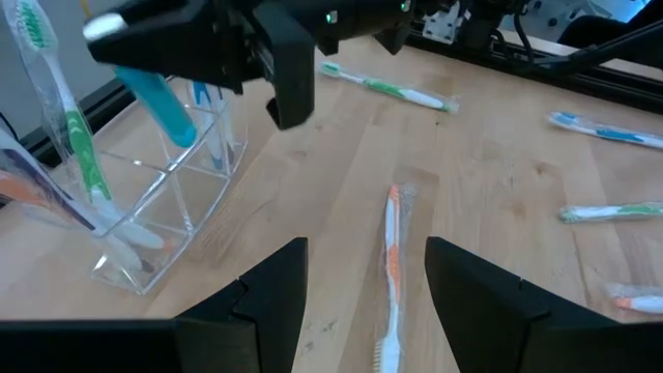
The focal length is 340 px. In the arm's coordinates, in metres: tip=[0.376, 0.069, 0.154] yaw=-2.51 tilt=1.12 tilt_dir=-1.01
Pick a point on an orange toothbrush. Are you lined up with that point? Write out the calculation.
Orange toothbrush: pixel (393, 258)
Spot straight below the gripper: below the picture
Error right in the picture ≈ 0.059 m
Error up in the picture ≈ 0.092 m
Picture right, in the arm's axes = (cos(yaw), sin(yaw)) = (cos(-2.51), sin(-2.51)) = (-0.807, -0.590)
Picture up, in the arm's axes = (-sin(yaw), cos(yaw)) = (0.590, -0.807)
Move = error right × picture right + error up × picture up = 0.059 × (-0.807, -0.590) + 0.092 × (0.590, -0.807) = (0.007, -0.109) m
New position = tip + move = (0.376, 0.069) + (0.007, -0.109) = (0.383, -0.040) m
Distance to move = √(0.007² + (-0.109)²) = 0.109 m
Lined up (within 0.02 m)? 0.109 ≥ 0.02, so no
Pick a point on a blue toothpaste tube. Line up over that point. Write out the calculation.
Blue toothpaste tube: pixel (161, 104)
Spot straight below the gripper: below the picture
Error right in the picture ≈ -0.115 m
Error up in the picture ≈ 0.122 m
Picture right, in the arm's axes = (cos(yaw), sin(yaw)) = (cos(-2.51), sin(-2.51)) = (-0.807, -0.590)
Picture up, in the arm's axes = (-sin(yaw), cos(yaw)) = (0.590, -0.807)
Move = error right × picture right + error up × picture up = -0.115 × (-0.807, -0.590) + 0.122 × (0.590, -0.807) = (0.165, -0.031) m
New position = tip + move = (0.376, 0.069) + (0.165, -0.031) = (0.541, 0.038) m
Distance to move = √(0.165² + (-0.031)²) = 0.168 m
Lined up before the move (within 0.02 m)? 0.168 ≥ 0.02, so no
